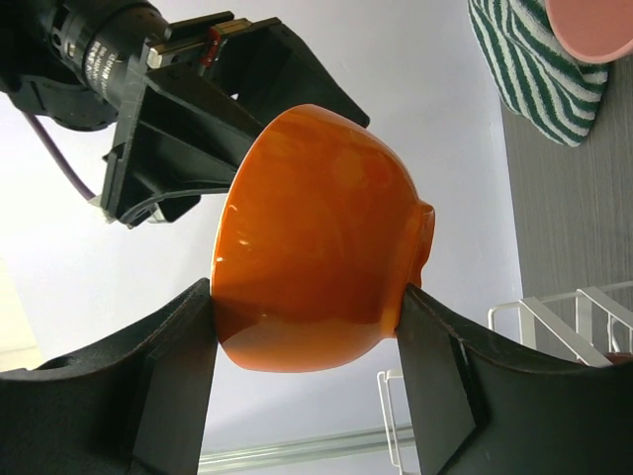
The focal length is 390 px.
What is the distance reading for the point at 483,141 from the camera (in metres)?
0.62

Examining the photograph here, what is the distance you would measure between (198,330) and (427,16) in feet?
2.07

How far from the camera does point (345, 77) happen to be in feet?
2.01

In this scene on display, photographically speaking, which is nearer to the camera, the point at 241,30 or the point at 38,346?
the point at 241,30

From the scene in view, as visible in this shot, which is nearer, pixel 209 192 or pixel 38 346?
pixel 209 192

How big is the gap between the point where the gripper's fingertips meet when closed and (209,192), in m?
0.08

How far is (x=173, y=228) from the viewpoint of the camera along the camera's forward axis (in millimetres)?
658

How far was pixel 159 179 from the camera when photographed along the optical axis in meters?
0.20

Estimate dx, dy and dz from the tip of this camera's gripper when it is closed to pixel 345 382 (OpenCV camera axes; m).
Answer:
(0.058, 0.257, 0.597)

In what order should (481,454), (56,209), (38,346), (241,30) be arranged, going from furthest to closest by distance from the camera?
(38,346) → (56,209) → (241,30) → (481,454)

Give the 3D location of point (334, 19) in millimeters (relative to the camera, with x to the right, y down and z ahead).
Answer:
(27, -340, 595)

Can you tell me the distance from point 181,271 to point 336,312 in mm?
606

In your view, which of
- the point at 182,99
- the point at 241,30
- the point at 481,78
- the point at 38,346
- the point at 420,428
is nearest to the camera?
the point at 420,428

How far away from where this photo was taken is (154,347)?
0.08 m

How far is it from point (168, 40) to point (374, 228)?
0.428ft

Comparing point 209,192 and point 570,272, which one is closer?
point 209,192

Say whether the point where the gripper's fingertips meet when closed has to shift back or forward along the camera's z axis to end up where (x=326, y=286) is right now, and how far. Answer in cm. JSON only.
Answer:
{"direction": "back", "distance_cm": 2.5}

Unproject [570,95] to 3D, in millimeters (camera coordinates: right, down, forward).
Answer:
(226, -129, 344)

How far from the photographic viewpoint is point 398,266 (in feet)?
0.44

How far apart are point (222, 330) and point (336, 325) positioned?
3.8 cm

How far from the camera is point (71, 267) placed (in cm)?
69.0

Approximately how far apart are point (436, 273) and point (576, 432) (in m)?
0.66

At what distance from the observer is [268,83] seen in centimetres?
23.2

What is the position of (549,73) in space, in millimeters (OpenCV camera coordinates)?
(209, -150, 346)

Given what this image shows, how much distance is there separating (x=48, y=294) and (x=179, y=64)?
0.72m

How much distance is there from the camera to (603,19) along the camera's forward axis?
181mm

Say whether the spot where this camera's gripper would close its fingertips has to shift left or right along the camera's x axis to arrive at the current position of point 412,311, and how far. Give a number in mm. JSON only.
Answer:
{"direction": "right", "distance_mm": 33}
